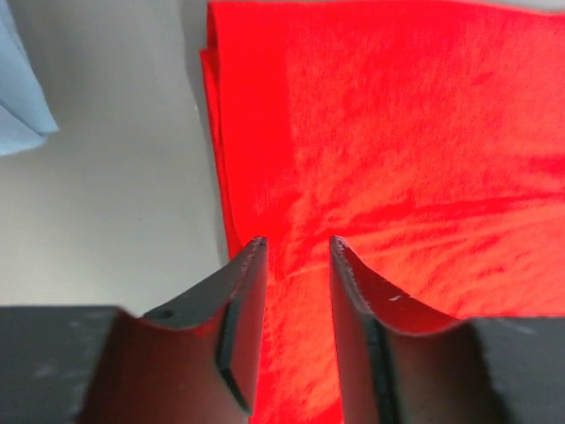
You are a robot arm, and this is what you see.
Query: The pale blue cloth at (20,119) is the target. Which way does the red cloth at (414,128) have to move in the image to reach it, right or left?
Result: Left.
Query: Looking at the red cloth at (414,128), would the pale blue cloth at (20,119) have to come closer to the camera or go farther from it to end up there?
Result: Farther.
